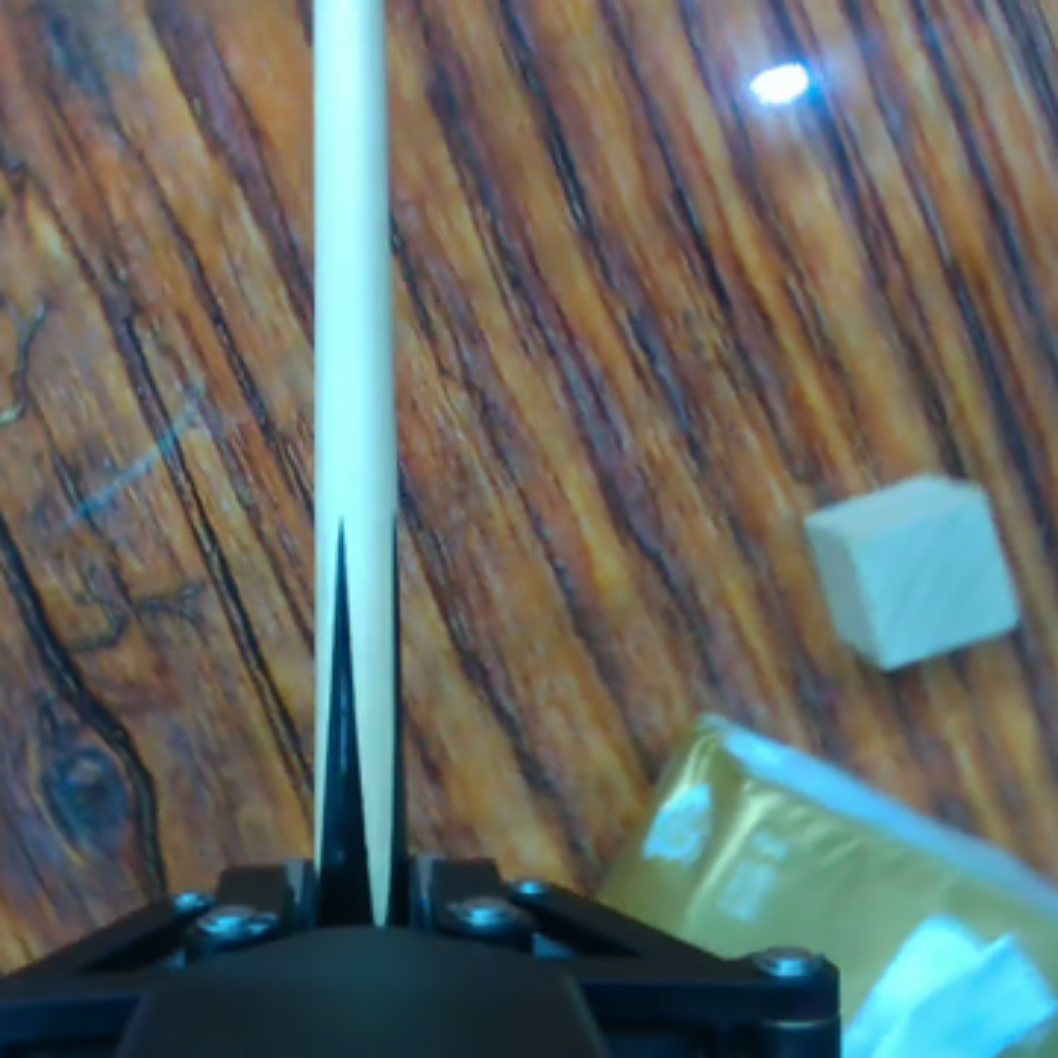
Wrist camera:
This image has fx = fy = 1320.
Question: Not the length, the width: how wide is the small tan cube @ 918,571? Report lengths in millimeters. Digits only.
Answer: 40

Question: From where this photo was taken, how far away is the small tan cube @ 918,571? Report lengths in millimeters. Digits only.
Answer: 281

